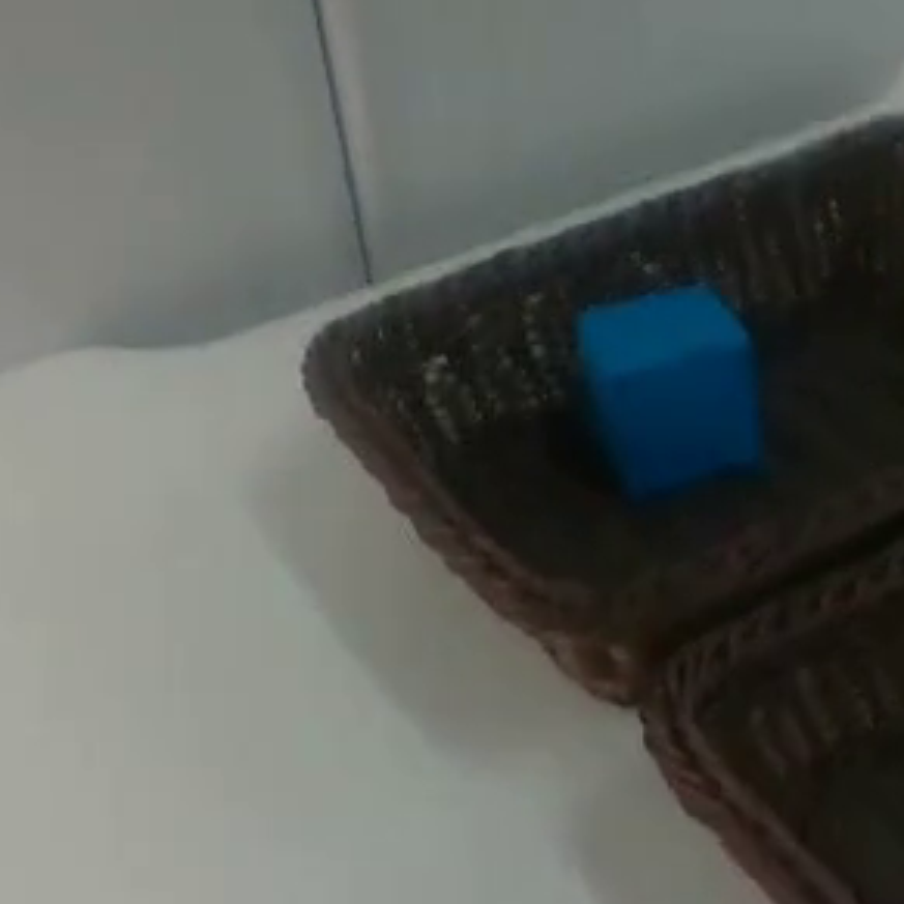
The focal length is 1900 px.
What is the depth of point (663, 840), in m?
0.57
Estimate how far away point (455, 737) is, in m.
0.60
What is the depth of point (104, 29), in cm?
71.0
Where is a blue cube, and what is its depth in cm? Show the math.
Pixel: (666, 355)
Opposite edges: (651, 298), (693, 479)
Size in pixels = √((693 - 651)² + (479 - 298)²) = 186 px
Physical size ≈ 6.4 cm
Distance = focal length · physical size / size in pixels = 1900 · 6.4 / 186 = 65.4 cm
